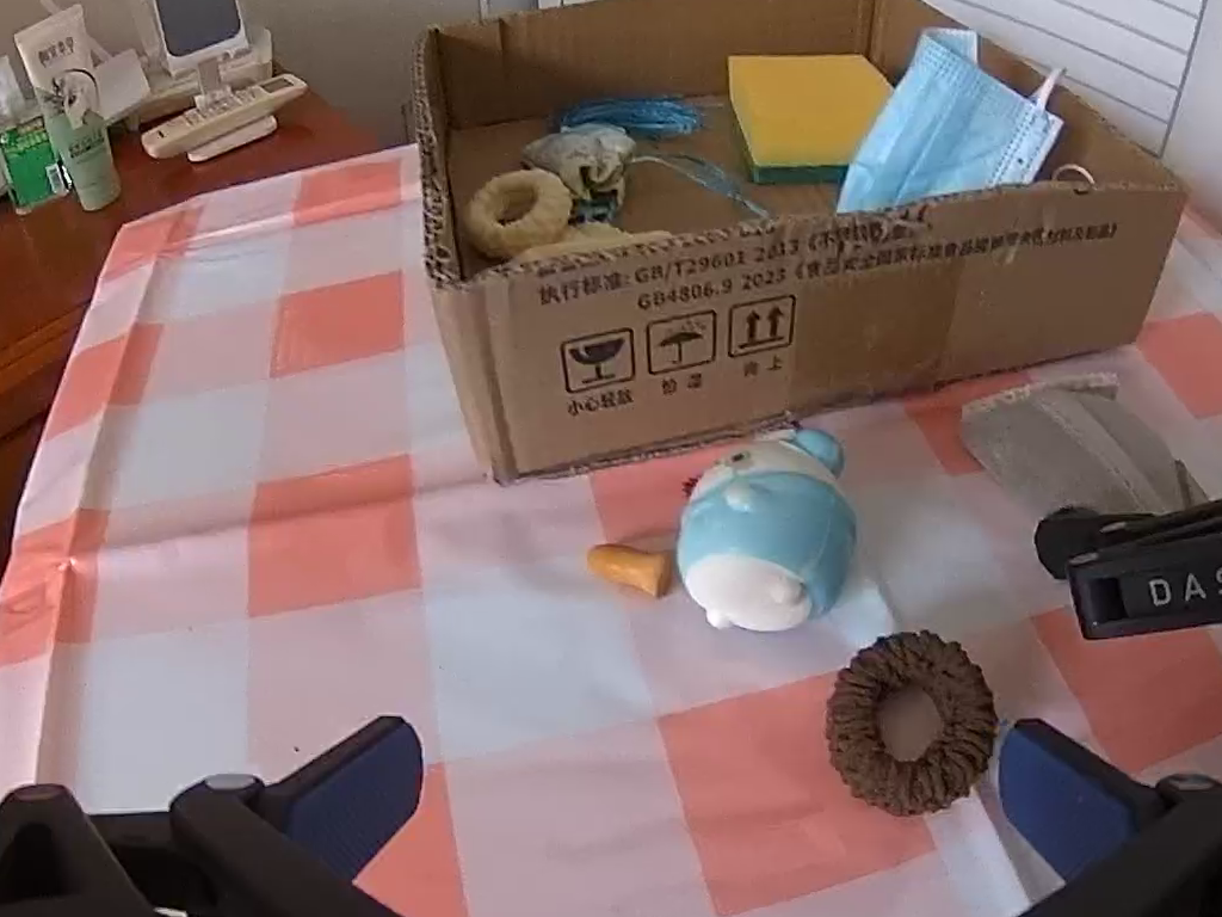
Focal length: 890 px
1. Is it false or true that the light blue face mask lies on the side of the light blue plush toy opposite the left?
true
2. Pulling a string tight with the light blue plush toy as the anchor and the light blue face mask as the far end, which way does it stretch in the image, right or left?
right
